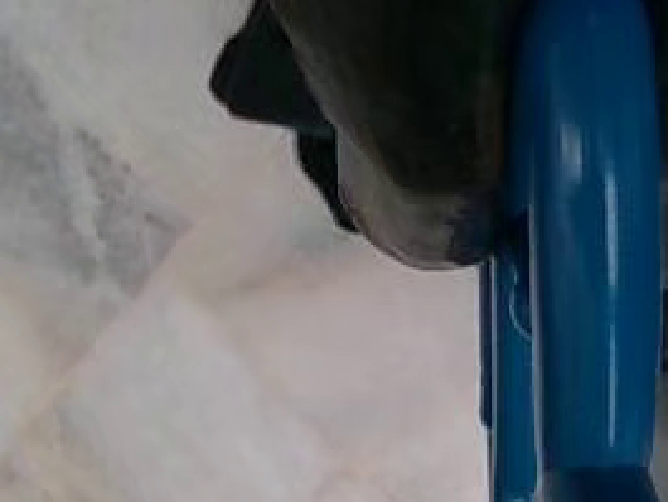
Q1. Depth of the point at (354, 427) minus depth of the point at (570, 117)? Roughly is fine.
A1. approximately 74 cm

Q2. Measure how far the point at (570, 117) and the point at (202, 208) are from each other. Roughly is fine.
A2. approximately 72 cm

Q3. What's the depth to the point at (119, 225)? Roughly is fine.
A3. approximately 78 cm

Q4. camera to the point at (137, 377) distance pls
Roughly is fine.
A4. approximately 81 cm

